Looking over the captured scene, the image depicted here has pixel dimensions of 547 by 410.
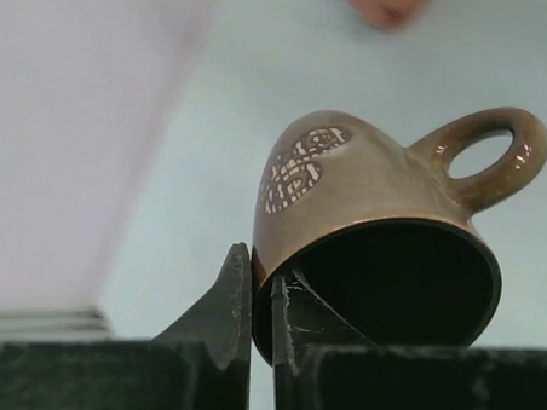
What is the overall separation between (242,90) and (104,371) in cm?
56.5

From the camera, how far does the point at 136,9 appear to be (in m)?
0.602

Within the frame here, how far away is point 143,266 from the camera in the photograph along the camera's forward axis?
2.245 feet

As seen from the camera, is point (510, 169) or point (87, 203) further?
point (87, 203)

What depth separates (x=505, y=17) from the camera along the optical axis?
0.368 metres

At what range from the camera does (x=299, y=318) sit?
0.088 m

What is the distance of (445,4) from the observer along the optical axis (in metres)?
0.404

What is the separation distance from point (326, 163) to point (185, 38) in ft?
1.943

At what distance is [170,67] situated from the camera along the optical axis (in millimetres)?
671

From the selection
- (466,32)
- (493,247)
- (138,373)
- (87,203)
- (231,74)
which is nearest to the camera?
(138,373)

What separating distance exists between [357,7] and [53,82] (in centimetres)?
38.3

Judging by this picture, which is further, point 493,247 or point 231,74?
point 231,74

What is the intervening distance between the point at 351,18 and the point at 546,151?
399 mm

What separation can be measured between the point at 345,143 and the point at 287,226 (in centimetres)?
3.5

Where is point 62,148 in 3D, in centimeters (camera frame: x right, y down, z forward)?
(-28.3, -7.6, 62.8)

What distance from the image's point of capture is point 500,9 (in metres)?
0.371

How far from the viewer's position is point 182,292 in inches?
24.19

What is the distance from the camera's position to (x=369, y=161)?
0.131 meters

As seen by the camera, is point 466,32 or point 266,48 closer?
point 466,32

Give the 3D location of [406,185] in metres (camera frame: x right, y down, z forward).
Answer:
(0.034, -0.005, 0.122)

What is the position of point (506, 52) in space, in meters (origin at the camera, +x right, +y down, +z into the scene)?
(0.181, -0.119, 0.365)

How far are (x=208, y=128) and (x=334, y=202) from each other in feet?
1.687

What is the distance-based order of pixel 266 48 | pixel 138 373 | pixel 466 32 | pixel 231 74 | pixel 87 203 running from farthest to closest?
pixel 87 203 > pixel 231 74 > pixel 266 48 > pixel 466 32 > pixel 138 373
